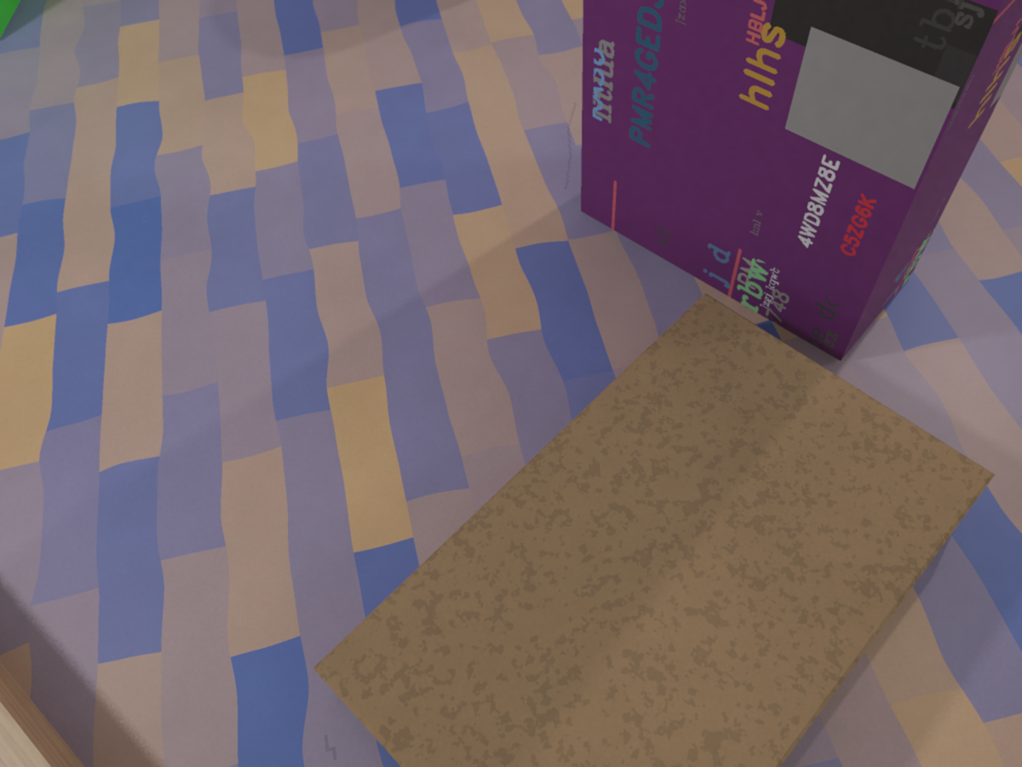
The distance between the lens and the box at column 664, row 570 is 188 millimetres.
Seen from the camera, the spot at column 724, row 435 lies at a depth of 206 millimetres.
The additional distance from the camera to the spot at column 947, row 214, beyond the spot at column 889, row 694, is 78 millimetres.
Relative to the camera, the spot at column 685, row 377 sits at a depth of 216 millimetres.
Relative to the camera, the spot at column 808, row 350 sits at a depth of 243 millimetres.
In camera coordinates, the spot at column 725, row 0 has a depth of 188 millimetres.
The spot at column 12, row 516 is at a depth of 229 millimetres.
